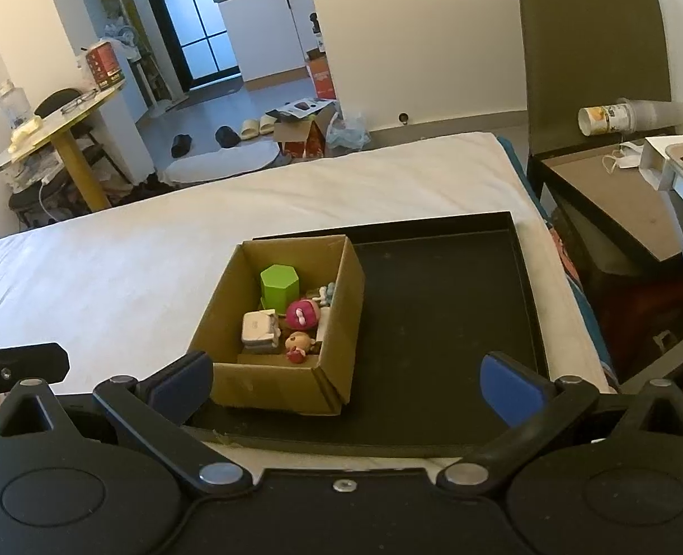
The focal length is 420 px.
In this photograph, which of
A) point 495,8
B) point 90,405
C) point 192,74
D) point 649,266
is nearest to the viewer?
point 90,405

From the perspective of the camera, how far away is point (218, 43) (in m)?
3.053

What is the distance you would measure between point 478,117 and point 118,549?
1979 millimetres

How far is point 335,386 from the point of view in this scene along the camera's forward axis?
411mm

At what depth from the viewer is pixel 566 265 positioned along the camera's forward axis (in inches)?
20.84

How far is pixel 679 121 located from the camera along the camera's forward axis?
2.295 ft

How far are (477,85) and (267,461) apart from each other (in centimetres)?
174.5

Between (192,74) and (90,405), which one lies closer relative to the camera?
(90,405)

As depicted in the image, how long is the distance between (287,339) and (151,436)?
446 millimetres

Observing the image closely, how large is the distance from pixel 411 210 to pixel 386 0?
1.224 meters

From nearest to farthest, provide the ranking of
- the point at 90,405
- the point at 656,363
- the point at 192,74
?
the point at 90,405 < the point at 656,363 < the point at 192,74

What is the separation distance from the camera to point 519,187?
0.655 m

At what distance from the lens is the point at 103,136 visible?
69.86 inches

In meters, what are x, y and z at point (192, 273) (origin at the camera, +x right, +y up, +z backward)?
(-0.266, 0.005, -0.716)

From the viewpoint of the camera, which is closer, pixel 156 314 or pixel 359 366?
pixel 359 366

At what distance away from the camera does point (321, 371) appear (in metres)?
0.389

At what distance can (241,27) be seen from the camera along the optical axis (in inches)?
99.58

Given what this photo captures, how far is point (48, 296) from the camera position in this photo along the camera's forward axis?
789 millimetres

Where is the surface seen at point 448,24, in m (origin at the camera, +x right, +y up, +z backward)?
(0.444, 1.036, -1.458)

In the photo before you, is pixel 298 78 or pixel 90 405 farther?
pixel 298 78

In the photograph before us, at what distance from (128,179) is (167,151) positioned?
0.507 m

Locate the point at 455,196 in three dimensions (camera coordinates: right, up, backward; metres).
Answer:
(0.195, 0.138, -0.692)

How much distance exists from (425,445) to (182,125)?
9.652 feet
